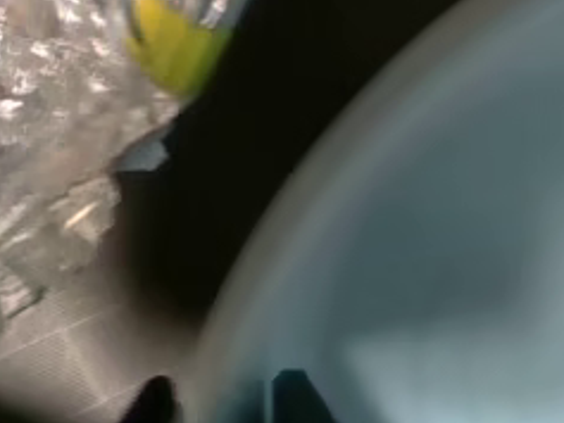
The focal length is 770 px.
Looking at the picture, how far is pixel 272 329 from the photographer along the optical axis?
0.113m

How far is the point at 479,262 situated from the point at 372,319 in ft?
0.056

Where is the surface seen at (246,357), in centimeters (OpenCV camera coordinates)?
(-0.5, 2.1, 11.4)

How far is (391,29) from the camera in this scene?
10.5cm

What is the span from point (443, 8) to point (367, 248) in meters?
0.035

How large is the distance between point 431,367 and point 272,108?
4.5 centimetres

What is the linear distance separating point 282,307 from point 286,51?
36 millimetres

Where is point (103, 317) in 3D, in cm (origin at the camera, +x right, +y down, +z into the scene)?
(-2.7, 1.6, 11.4)

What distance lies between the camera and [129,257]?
111 millimetres

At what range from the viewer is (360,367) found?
0.377ft

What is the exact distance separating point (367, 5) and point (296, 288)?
4.1cm

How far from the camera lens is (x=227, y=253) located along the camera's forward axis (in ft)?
0.366

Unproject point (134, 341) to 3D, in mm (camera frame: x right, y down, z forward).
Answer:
(-22, 19, 115)

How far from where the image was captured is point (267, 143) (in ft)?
0.355

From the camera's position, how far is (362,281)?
11.2 centimetres

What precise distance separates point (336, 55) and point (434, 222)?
0.027m

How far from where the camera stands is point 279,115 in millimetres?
107

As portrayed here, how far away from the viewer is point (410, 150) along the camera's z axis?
0.355 ft
